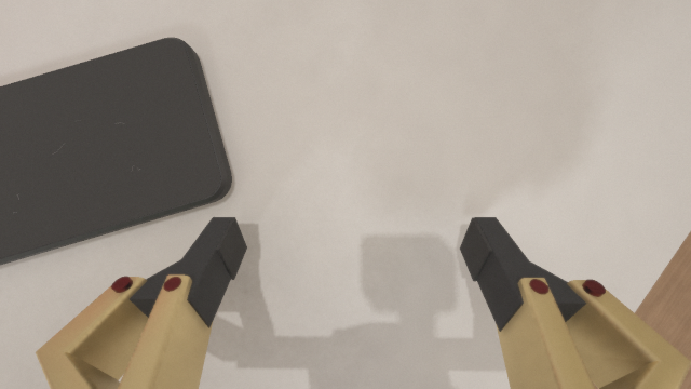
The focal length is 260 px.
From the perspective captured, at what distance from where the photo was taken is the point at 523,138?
0.385 feet

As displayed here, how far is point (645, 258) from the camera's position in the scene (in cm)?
11.5

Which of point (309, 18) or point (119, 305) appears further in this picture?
point (309, 18)

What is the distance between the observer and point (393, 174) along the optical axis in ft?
0.386

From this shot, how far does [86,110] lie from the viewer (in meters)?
0.112

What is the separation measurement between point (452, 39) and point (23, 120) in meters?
0.195

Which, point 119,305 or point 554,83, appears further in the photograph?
point 554,83

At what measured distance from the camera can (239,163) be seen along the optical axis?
0.389ft

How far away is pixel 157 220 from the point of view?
118 mm

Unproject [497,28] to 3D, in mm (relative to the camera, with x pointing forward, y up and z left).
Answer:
(119, 77, -71)

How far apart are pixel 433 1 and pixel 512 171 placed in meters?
0.087

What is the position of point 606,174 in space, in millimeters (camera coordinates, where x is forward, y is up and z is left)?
(117, 9, -119)

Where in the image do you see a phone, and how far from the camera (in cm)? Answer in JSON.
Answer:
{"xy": [106, 147], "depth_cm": 11.1}

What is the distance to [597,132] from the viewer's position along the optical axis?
0.117 m

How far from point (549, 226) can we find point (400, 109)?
0.086 metres

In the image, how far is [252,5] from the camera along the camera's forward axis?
12.1cm

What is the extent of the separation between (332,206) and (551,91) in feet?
0.374
